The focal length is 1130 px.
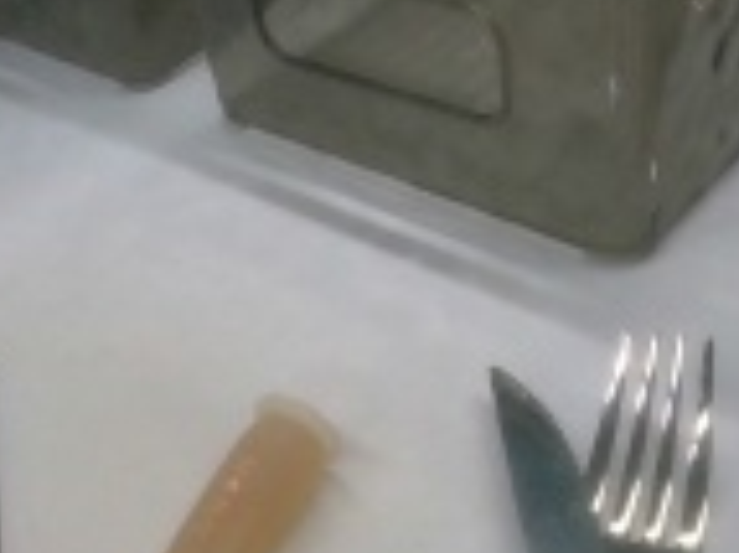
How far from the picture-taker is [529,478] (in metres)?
0.223

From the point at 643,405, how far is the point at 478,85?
9.1 centimetres

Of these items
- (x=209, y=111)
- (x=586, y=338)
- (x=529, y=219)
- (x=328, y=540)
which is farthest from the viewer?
(x=209, y=111)

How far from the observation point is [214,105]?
14.52 inches

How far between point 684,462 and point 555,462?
1.11 inches

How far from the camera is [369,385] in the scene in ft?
0.855

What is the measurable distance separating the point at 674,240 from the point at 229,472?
0.422 ft

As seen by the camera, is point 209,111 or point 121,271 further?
point 209,111

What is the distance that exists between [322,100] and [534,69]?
3.11 inches

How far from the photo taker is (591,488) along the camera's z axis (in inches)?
8.86

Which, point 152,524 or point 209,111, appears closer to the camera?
point 152,524

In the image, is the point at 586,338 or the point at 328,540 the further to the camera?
the point at 586,338

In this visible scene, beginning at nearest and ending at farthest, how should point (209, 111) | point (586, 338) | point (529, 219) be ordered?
1. point (586, 338)
2. point (529, 219)
3. point (209, 111)

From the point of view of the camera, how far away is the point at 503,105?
27.2 centimetres

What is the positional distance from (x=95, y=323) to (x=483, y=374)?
10.3 centimetres

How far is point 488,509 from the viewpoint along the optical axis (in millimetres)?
229

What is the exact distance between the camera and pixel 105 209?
332 mm

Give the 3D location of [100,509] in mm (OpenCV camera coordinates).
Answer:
(-59, 51, 242)

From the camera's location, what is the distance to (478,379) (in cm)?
25.8

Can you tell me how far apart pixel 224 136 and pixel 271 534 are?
6.37 inches

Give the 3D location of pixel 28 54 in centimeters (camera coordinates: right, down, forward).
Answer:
(-12.8, -8.3, 41.8)

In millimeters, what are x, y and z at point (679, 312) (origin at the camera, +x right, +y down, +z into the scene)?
(71, 9, 267)

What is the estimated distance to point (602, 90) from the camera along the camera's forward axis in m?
0.252
